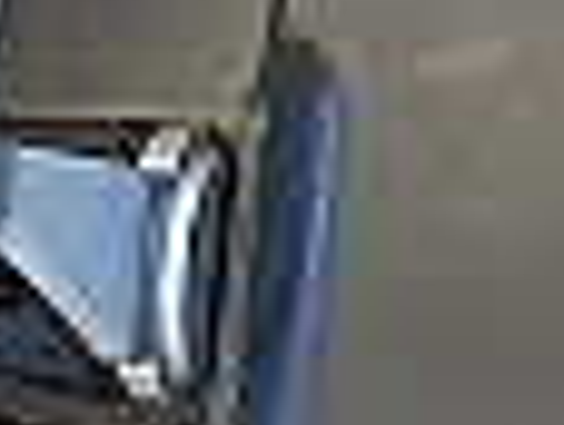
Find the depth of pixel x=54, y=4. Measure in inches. The depth is 19.7in.
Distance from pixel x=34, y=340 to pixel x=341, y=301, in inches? Around 5.8in.
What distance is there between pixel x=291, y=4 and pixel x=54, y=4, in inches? It comes to 6.0in.
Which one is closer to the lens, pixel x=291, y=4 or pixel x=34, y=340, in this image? That would be pixel x=34, y=340.
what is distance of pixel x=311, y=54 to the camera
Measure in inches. I'd say 16.4in.
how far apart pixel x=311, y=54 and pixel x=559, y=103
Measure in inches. Roughly 4.2in.
